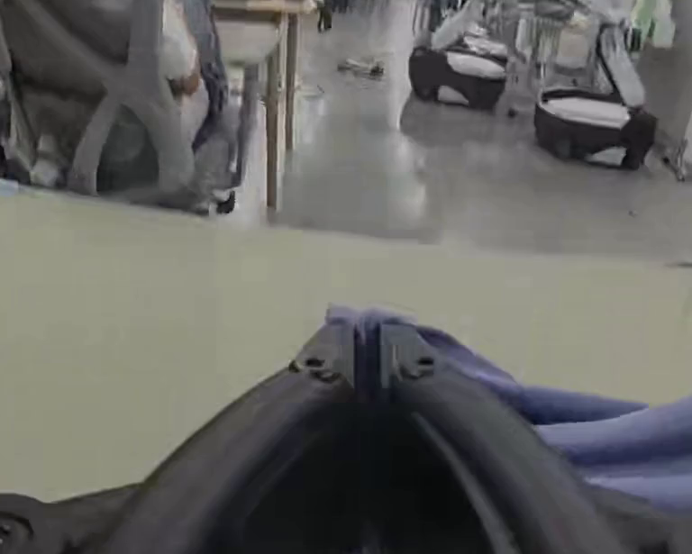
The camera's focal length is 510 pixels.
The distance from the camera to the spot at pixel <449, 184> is 91.1 in.
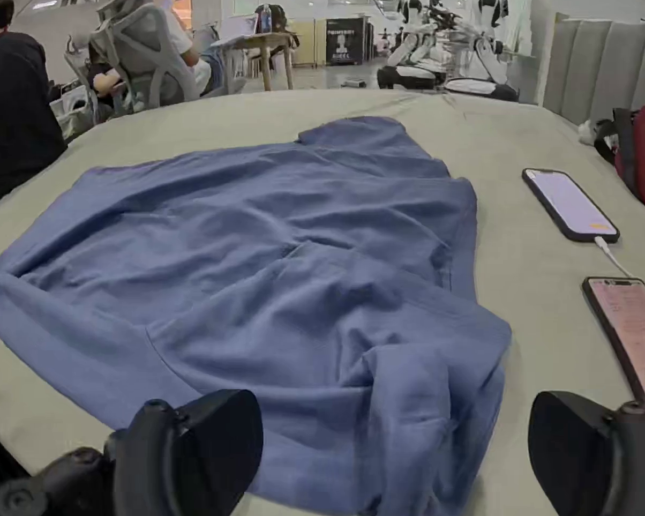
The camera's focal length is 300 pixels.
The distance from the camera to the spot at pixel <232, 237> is 10.7 in.
